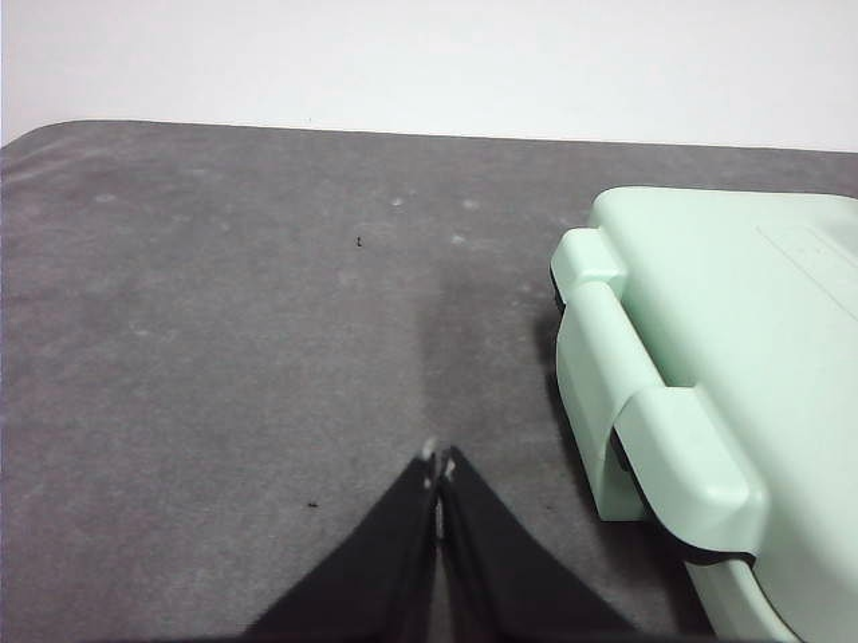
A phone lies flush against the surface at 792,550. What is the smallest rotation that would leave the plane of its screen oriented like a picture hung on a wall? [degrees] 4
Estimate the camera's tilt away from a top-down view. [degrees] 56
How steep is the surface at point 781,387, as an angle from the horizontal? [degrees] 3
